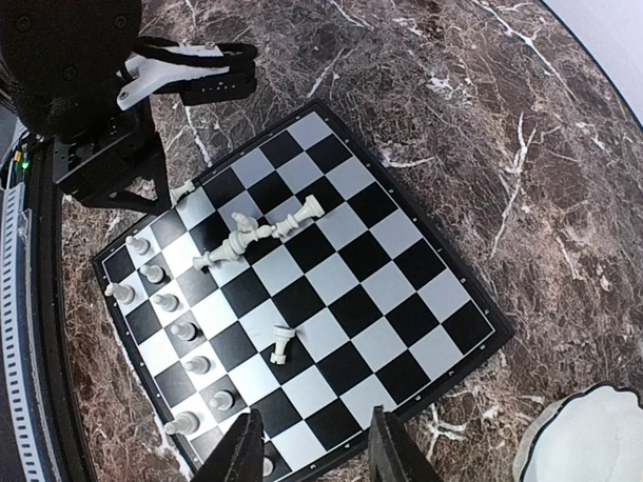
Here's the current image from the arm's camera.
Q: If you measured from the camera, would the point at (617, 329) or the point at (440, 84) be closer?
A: The point at (617, 329) is nearer the lens.
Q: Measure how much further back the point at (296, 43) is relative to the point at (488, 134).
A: My estimate is 0.064 m.
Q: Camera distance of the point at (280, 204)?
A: 0.307 m from the camera.
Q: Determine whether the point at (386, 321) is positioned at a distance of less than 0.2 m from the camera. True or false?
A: false
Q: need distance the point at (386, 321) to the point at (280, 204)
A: It comes to 0.131 m.
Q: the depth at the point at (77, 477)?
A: Roughly 0.261 m.
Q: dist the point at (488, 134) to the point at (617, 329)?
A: It's about 0.231 m.
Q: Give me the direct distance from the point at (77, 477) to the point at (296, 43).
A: approx 0.551 m
